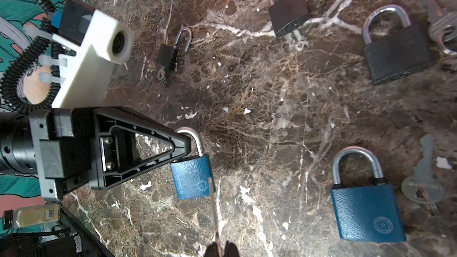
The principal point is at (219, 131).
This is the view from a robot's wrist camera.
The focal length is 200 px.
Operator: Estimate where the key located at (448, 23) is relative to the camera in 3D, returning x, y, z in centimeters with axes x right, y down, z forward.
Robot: (14.7, -7.1, 12.7)
